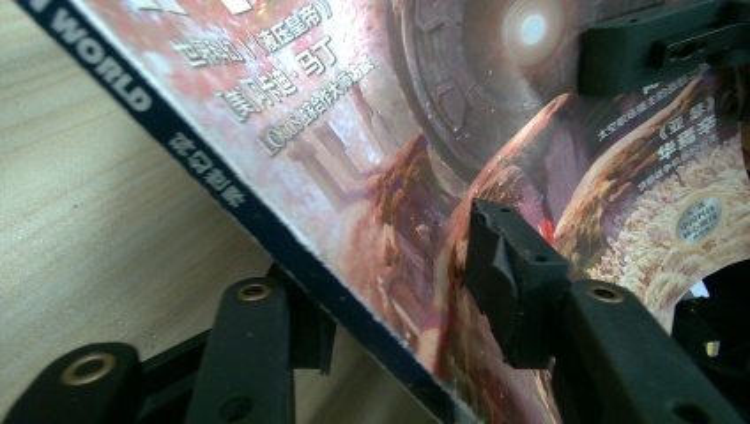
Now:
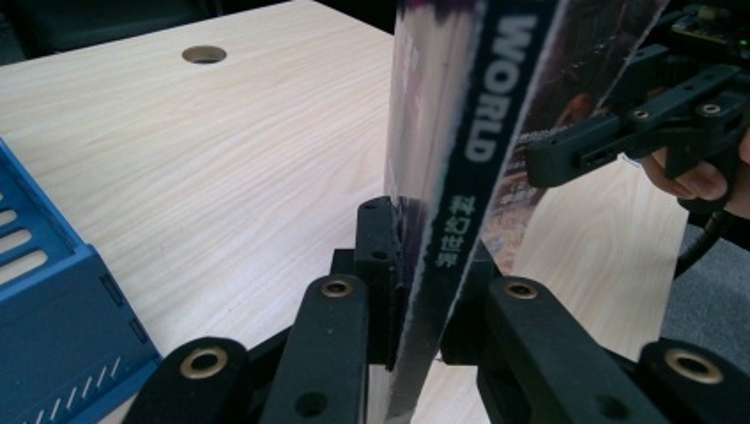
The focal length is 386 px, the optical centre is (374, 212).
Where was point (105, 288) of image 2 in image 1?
out of view
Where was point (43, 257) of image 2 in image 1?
out of view
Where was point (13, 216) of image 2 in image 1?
out of view
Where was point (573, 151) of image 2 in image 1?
moved
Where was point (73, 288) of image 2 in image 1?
out of view
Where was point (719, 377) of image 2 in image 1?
on the gripper
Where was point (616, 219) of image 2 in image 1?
hidden
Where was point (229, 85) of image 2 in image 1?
out of view
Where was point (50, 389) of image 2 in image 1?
out of view
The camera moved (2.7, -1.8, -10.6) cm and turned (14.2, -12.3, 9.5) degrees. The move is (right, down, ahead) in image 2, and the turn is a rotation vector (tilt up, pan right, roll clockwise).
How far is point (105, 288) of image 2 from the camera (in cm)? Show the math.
Same point in image 1: out of view, so can't triangulate
Depth ≈ 15.7 cm
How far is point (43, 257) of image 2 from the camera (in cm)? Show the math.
Same point in image 1: out of view, so can't triangulate
Depth ≈ 24.3 cm
